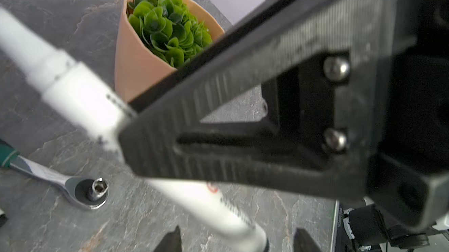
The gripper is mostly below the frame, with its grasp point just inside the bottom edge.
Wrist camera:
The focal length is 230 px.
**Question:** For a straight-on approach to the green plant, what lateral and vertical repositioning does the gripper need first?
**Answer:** 6.8 cm to the left, then 4.6 cm up

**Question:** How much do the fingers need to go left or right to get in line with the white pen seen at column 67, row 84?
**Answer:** 4.2 cm to the left

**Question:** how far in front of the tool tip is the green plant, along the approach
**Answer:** 21.5 cm

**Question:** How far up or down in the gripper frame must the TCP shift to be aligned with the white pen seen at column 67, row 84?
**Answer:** 6.8 cm up

